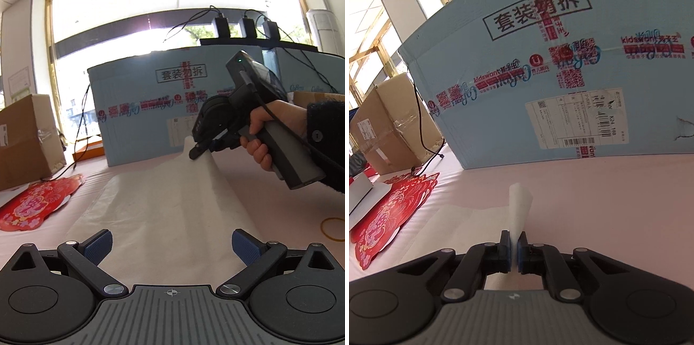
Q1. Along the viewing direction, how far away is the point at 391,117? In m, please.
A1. 0.450 m

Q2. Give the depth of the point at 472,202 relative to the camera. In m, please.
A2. 0.289 m

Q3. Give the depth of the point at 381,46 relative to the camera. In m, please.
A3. 2.137 m

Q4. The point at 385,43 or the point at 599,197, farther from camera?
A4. the point at 385,43

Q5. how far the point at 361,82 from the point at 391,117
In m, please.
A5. 4.258 m

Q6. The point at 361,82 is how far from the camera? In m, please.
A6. 2.844 m

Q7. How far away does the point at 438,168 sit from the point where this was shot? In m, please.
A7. 0.466 m

